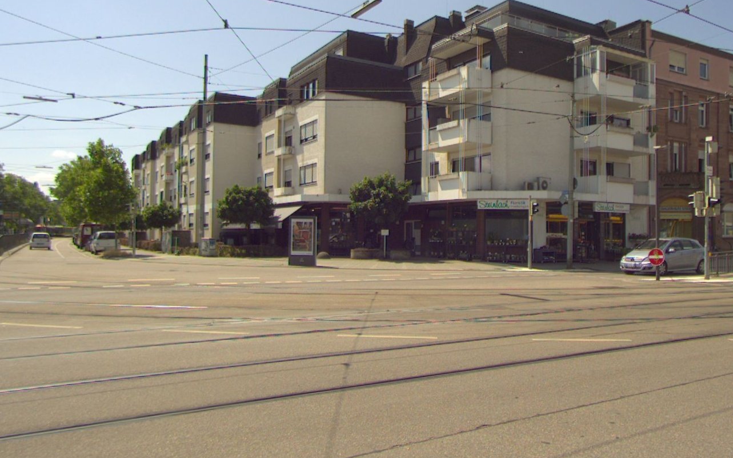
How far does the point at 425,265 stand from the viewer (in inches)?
1030

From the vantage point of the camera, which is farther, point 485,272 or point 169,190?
point 169,190

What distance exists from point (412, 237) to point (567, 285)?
21554 millimetres

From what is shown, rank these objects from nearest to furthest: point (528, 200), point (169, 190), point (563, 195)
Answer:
point (528, 200) < point (563, 195) < point (169, 190)

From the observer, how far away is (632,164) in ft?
116

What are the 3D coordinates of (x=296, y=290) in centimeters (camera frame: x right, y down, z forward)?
(-178, 149, 1438)

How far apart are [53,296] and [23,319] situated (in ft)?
10.6

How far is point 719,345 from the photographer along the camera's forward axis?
25.0ft

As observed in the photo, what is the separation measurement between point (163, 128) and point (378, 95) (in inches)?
1311

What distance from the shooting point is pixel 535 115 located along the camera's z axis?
1220 inches

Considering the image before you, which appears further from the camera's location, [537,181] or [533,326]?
[537,181]

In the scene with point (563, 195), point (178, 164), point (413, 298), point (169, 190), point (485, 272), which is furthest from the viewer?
point (169, 190)

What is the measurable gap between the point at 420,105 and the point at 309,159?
801 cm

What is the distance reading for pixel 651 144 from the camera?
33289 mm

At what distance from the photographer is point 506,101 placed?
29907mm

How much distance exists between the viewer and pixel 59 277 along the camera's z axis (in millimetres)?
17232

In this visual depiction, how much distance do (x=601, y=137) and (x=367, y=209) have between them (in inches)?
537

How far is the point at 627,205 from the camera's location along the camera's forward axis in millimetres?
35000

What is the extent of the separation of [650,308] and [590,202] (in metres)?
21.0

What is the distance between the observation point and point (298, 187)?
38.7 meters

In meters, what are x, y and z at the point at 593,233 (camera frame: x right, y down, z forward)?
(13.65, 0.26, 33.55)

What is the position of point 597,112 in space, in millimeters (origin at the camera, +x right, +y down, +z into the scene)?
(14006, -6788, 33582)

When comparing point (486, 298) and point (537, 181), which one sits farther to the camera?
point (537, 181)
